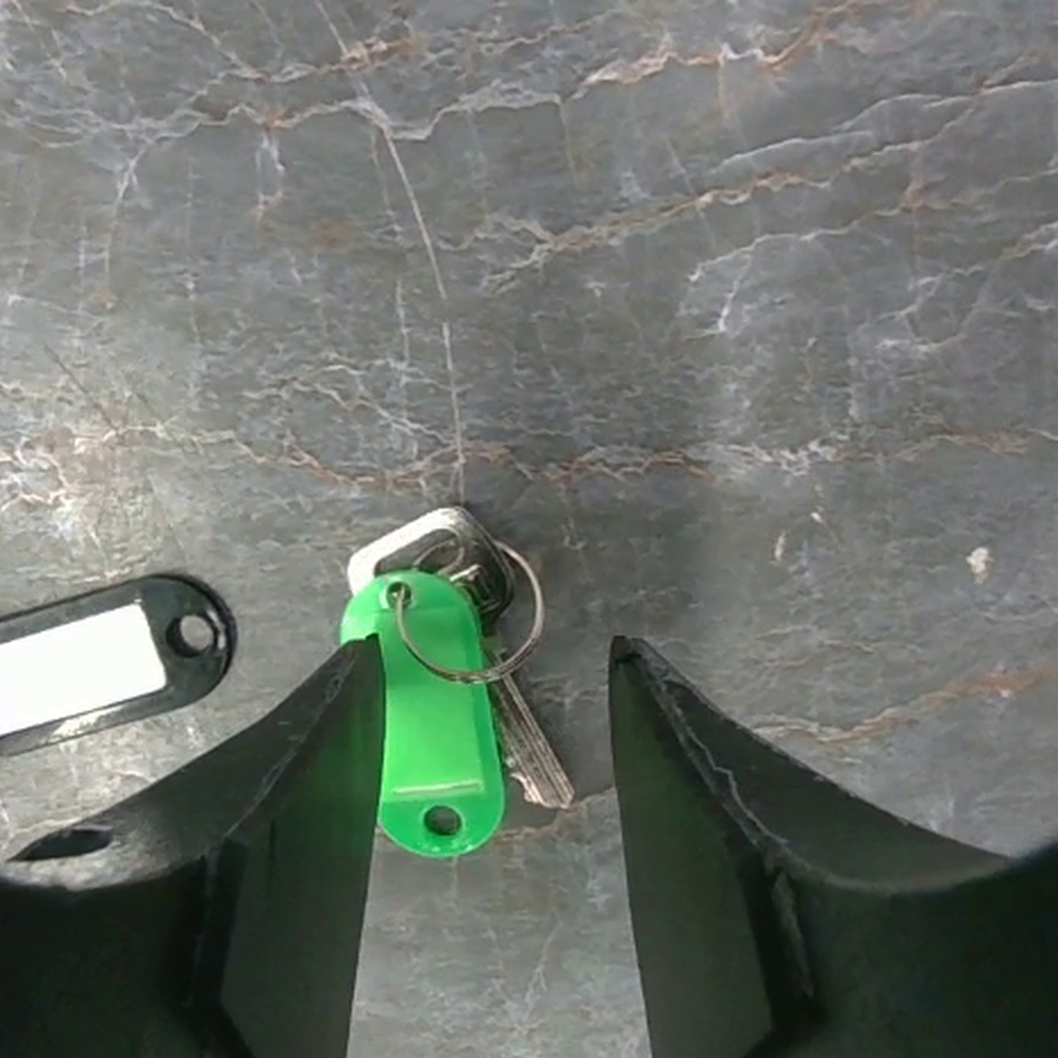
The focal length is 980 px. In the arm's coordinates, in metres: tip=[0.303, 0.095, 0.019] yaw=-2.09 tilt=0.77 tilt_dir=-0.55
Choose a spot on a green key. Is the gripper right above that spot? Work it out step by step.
Green key: pixel (441, 795)
Going straight down, the gripper lands at: (495, 651)
Gap right in the picture: about -0.009 m
Gap up in the picture: about -0.023 m
Picture right, in the arm's axes = (cos(yaw), sin(yaw)) = (cos(-2.09), sin(-2.09)) = (-0.496, -0.868)
Picture up, in the arm's axes = (-sin(yaw), cos(yaw)) = (0.868, -0.496)
Move = gap right * picture right + gap up * picture up = -0.009 * (-0.496, -0.868) + (-0.023) * (0.868, -0.496) = (-0.015, 0.019) m
New position = tip + move = (0.303, 0.095) + (-0.015, 0.019) = (0.288, 0.114) m
Distance to move = sqrt((-0.015)^2 + 0.019^2) = 0.024 m
Lined up (within 0.02 m)? 0.024 >= 0.02, so no
